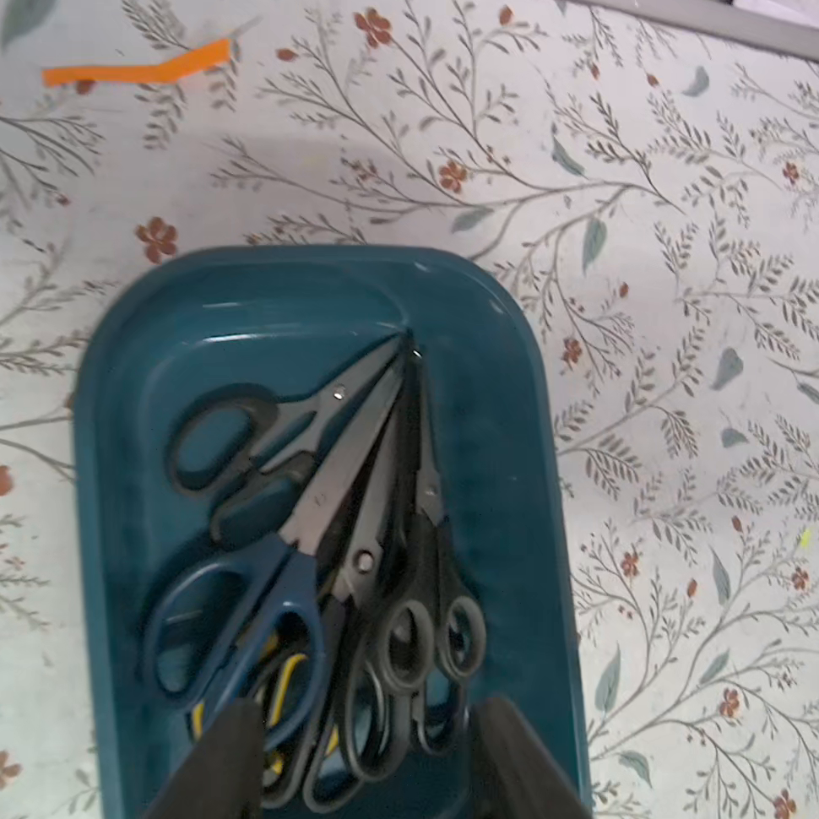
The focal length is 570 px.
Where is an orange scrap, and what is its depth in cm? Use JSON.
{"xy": [134, 70], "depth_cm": 21.8}
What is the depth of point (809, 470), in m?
0.33
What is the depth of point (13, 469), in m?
0.20
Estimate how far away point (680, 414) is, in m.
0.30
